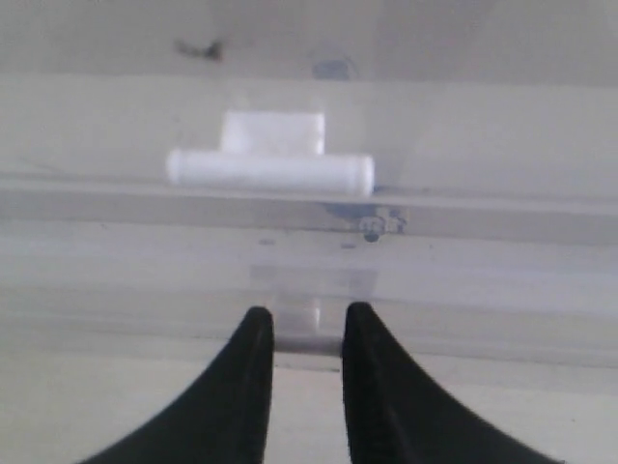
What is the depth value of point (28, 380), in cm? Its depth is about 16.3 cm.
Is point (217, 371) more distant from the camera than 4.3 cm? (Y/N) Y.
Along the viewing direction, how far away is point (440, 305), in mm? The camera is 158 mm from point (440, 305).
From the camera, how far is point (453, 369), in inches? Maybe 6.3 in.
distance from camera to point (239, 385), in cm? About 8.1 cm from the camera.
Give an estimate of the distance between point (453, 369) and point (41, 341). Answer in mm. Best guess: 143 mm.
